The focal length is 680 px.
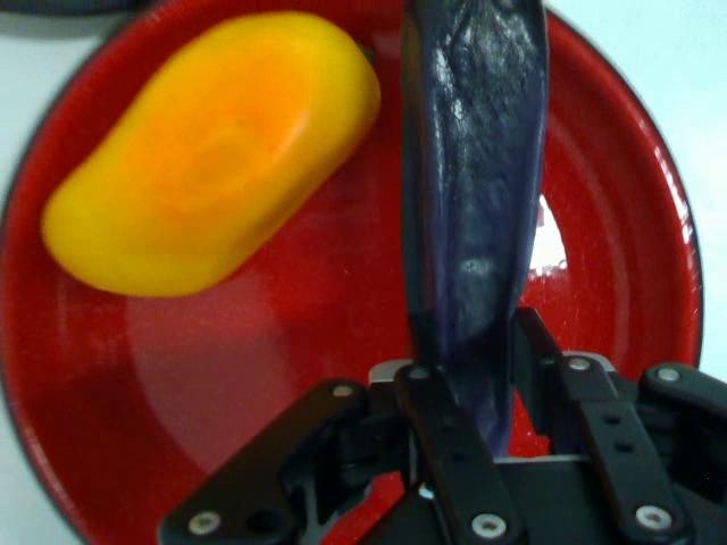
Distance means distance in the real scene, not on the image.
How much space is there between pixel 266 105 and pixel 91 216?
64 mm

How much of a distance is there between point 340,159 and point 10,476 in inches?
6.87

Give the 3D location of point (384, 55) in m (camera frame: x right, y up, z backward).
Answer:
(0.007, 0.078, -0.249)

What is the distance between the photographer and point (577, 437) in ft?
0.411

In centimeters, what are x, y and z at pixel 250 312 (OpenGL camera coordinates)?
(-4.4, -1.6, -26.4)

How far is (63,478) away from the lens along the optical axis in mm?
238

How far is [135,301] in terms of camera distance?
259mm

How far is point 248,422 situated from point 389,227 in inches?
3.66

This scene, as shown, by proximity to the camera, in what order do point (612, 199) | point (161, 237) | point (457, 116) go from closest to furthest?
point (457, 116) → point (161, 237) → point (612, 199)

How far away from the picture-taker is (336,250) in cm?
26.4

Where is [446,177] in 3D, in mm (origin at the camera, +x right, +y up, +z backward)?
(21, 24, -174)

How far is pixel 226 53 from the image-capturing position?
0.696 ft

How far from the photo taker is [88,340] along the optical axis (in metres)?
0.253

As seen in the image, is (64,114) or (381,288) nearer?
(64,114)

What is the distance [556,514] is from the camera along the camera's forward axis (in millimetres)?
104

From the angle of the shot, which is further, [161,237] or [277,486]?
[161,237]

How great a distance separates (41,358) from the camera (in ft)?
0.788

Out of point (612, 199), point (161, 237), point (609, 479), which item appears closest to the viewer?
point (609, 479)

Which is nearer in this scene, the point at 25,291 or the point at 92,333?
the point at 25,291

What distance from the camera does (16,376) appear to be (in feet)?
0.762

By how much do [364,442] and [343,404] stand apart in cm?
1.0

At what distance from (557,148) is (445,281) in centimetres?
10.1

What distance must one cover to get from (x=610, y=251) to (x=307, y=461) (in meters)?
0.174
